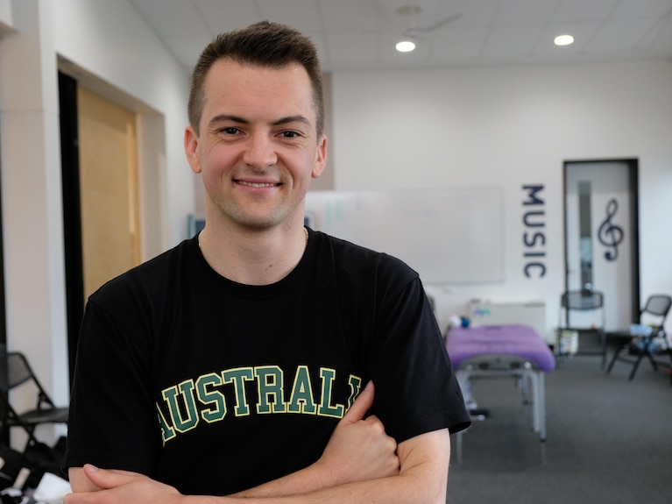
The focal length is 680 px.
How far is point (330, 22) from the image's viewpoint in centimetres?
647

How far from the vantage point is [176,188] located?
7208 mm

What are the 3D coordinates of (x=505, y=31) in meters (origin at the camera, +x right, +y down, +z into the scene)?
(1.68, -2.19, 6.82)

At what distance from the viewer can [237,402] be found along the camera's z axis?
1107mm

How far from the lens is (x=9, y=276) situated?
13.5ft

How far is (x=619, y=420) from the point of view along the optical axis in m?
5.21

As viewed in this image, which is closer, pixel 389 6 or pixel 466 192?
pixel 389 6

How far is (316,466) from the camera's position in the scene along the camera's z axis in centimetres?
112

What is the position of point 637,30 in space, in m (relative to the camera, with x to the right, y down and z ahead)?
(3.01, -2.22, 6.91)

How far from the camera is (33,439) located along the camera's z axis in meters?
3.61

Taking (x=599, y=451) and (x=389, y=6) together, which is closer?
(x=599, y=451)

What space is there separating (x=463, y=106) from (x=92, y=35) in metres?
4.54

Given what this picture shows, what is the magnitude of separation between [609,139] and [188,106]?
7.64 metres

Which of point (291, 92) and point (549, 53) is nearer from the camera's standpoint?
point (291, 92)

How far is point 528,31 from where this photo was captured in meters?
6.82

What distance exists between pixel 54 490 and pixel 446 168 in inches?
239

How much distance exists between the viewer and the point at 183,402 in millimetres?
1099

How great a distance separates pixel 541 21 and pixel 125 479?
6477mm

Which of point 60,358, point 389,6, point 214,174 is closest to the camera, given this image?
point 214,174

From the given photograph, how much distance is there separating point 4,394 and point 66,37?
231 cm

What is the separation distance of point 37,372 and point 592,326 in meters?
6.30

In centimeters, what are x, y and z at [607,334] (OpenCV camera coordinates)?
(326, 99, 828)

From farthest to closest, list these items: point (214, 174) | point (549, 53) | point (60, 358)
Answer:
point (549, 53) > point (60, 358) > point (214, 174)
